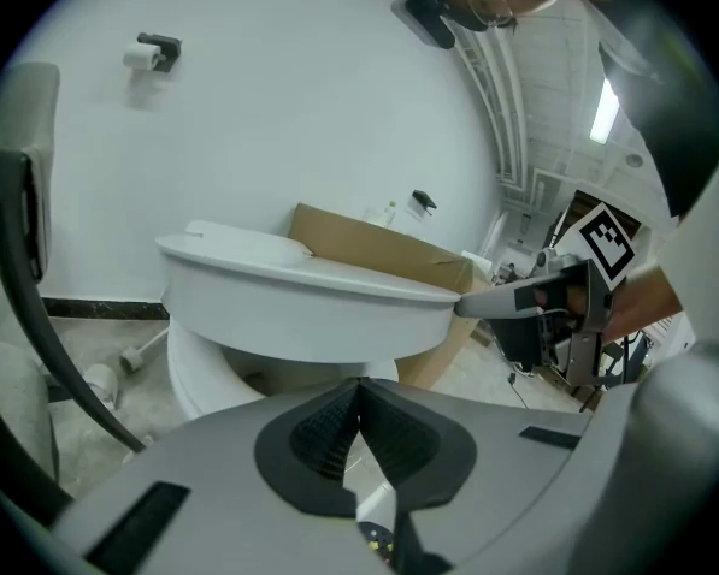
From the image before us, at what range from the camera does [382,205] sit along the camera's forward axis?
116.3cm

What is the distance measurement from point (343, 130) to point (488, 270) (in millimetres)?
916

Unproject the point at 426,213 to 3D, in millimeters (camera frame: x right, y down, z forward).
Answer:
(621, -681, 1559)

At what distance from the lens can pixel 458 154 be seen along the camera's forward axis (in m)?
1.454

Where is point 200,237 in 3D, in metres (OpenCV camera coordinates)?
(-0.389, -0.124, 0.351)

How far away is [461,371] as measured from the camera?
4.382ft

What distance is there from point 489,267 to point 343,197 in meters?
0.794

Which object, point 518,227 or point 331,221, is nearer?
point 331,221

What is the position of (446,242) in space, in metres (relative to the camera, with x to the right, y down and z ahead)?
(1.069, -0.557, 2.102)

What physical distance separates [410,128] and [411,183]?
0.396 metres

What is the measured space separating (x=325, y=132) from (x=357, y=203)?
1.401 ft

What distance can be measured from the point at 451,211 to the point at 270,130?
1.892m

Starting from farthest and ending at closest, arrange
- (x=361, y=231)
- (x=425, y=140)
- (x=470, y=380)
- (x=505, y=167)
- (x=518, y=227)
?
(x=518, y=227) > (x=505, y=167) > (x=470, y=380) > (x=425, y=140) > (x=361, y=231)

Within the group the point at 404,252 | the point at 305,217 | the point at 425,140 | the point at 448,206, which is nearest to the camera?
the point at 404,252

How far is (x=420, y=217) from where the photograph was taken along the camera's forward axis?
4.975ft

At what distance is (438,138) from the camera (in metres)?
1.188

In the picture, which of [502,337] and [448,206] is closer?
[502,337]

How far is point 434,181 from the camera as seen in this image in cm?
140.0

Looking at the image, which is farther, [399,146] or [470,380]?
[470,380]

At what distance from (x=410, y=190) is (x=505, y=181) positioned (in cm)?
258.8

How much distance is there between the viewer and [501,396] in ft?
3.963

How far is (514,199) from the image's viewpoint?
9.732 feet

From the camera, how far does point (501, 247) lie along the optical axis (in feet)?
13.685
